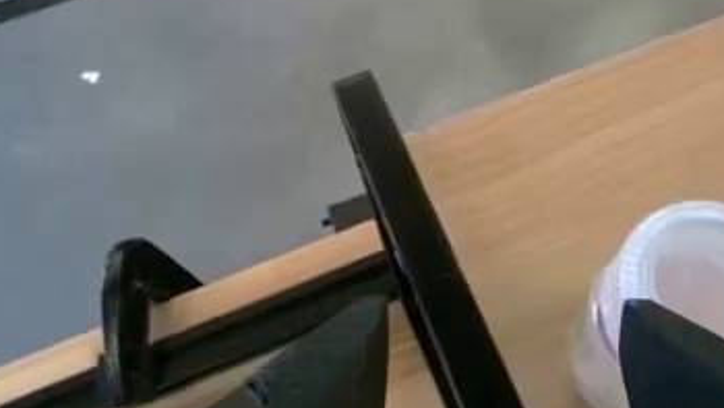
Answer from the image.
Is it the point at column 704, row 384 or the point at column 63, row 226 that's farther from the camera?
The point at column 63, row 226
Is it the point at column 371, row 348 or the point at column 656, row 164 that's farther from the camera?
The point at column 656, row 164
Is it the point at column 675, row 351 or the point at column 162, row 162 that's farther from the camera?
The point at column 162, row 162
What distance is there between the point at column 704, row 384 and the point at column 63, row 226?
55.7 inches
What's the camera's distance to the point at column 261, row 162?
52.9 inches
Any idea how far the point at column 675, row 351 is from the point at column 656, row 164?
4.4 inches
